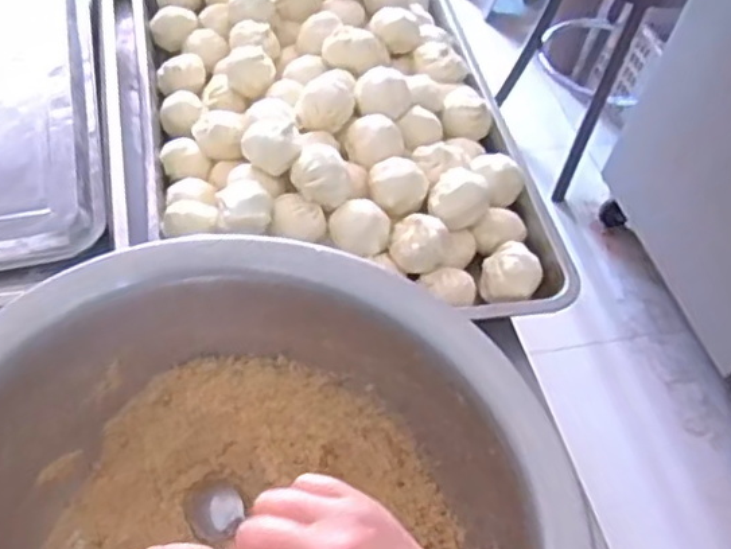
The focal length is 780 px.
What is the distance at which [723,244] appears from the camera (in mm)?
1594

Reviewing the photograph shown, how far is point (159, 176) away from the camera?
803 millimetres

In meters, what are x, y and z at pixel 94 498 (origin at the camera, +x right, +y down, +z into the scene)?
(-0.220, 0.183, 0.603)

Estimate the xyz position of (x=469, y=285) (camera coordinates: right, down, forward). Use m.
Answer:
(0.091, 0.012, 0.739)

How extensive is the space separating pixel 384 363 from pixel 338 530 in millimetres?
266

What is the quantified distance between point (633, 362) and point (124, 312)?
1395 mm

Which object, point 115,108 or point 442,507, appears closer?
point 442,507

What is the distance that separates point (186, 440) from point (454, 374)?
21.7 cm

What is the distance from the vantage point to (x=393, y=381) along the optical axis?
0.611 m

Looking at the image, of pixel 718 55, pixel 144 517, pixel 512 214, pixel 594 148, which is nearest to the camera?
pixel 144 517

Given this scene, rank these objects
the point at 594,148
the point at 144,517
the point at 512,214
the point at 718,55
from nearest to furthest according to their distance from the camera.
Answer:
the point at 144,517, the point at 512,214, the point at 718,55, the point at 594,148

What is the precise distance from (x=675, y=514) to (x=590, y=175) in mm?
844

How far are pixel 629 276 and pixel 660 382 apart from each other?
0.277 m

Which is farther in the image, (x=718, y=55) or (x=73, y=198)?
(x=718, y=55)

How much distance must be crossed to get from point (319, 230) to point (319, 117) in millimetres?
139

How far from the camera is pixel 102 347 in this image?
58.1 cm

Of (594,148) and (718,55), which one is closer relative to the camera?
(718,55)

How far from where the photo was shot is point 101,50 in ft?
2.752

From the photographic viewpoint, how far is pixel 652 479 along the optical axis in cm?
157.5

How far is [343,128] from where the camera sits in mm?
828

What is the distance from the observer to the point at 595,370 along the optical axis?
1689mm

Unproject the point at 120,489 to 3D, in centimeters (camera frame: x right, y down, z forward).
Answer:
(-19.8, 17.4, 60.2)

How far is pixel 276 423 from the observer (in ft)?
2.000
